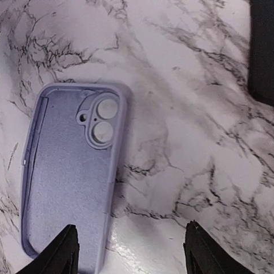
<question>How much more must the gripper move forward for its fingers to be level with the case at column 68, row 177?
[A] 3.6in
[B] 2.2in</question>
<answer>B</answer>
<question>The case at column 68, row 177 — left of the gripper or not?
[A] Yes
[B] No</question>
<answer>A</answer>
